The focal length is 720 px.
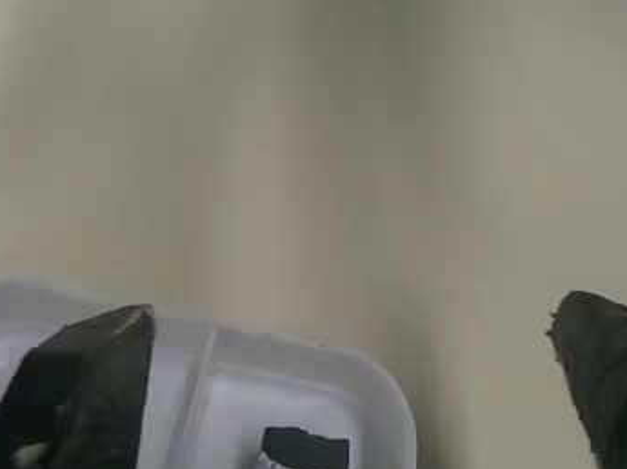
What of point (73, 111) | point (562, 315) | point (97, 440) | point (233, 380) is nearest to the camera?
point (97, 440)

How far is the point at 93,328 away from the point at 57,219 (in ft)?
0.206

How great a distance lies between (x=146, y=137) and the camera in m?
0.166

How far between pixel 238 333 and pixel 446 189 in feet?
0.206

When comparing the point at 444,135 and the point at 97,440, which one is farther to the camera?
the point at 444,135

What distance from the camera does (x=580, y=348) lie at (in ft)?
0.318

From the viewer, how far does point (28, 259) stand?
144 mm

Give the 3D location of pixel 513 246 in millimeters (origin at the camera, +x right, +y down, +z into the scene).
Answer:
(46, 3, 165)

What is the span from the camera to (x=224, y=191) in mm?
161

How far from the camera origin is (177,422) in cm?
13.0

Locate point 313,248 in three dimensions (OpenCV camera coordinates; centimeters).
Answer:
(0.0, 0.3, 15.6)

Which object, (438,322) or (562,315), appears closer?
(562,315)

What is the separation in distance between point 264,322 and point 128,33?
0.089m

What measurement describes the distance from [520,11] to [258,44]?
0.081 m

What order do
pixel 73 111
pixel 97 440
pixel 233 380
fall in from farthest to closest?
pixel 73 111 > pixel 233 380 > pixel 97 440

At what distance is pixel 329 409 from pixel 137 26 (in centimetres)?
11.2

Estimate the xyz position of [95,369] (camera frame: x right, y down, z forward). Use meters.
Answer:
(-0.023, 0.014, 0.075)

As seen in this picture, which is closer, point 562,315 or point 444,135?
point 562,315

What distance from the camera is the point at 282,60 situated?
18.8 centimetres

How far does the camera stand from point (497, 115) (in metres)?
0.189

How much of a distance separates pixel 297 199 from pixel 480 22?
87mm

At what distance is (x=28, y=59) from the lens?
17.4cm

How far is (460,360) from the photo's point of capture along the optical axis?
146 mm
